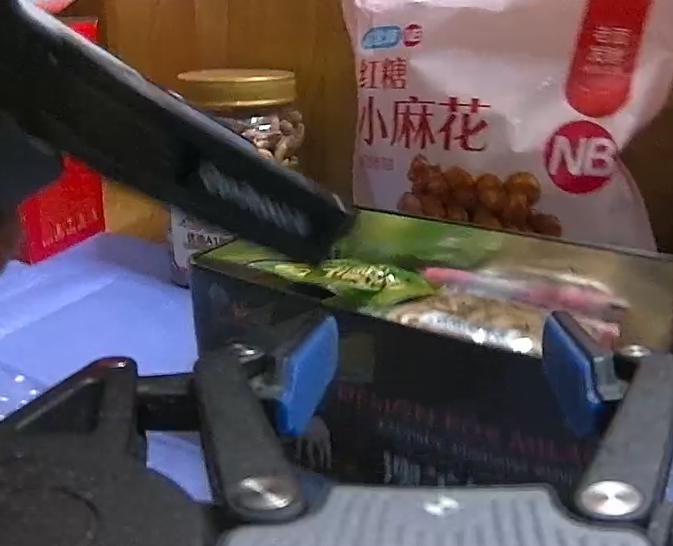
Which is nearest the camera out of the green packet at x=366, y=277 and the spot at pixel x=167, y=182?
The spot at pixel x=167, y=182, I think.

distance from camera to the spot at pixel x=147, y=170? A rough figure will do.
Somewhere near 113 mm.

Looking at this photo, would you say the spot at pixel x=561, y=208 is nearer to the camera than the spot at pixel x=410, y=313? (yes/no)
No

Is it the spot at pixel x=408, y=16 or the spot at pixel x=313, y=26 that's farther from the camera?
The spot at pixel x=313, y=26, I'd say.

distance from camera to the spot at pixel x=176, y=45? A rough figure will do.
I'd say 481 mm.

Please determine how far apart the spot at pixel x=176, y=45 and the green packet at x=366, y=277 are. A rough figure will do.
About 341 mm, straight-line.

